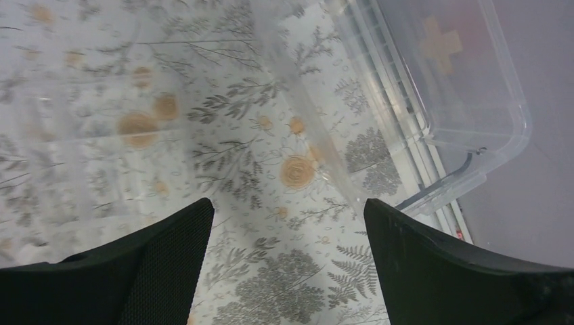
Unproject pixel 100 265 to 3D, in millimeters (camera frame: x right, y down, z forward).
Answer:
(-41, 22, 63)

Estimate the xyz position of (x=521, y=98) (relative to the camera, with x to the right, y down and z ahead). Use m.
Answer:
(0.189, -0.055, 0.236)

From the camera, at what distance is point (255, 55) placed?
1.034 feet

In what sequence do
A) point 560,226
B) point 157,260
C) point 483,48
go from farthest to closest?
1. point 560,226
2. point 483,48
3. point 157,260

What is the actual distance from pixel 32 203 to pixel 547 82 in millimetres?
490

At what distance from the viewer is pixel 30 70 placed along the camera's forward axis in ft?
0.950

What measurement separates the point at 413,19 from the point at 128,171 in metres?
0.346

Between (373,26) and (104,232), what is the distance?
1.252 ft

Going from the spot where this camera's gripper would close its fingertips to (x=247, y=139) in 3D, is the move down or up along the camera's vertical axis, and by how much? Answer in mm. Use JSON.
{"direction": "up", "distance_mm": 48}

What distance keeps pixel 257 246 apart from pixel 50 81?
28.1 cm

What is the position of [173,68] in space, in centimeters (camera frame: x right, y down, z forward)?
(-12.2, -10.2, 30.7)

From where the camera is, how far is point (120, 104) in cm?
30.6

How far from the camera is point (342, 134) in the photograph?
343mm

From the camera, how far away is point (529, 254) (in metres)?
0.339

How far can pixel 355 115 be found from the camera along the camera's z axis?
1.120 ft

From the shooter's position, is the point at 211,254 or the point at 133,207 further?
the point at 211,254

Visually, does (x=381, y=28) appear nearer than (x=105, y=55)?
No

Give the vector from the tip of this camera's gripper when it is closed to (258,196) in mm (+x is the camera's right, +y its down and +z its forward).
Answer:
(-36, 17, 195)

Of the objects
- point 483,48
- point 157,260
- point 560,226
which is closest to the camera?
point 157,260

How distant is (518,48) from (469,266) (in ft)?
0.773

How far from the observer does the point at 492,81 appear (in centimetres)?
25.0

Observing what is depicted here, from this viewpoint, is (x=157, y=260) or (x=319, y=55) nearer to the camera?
(x=157, y=260)

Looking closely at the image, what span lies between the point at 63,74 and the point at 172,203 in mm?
171

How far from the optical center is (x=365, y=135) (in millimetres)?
347

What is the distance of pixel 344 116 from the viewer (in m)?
0.340

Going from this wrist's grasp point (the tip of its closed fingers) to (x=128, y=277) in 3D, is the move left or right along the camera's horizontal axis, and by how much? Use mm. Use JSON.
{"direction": "left", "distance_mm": 39}

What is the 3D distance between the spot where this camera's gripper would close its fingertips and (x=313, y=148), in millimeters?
199
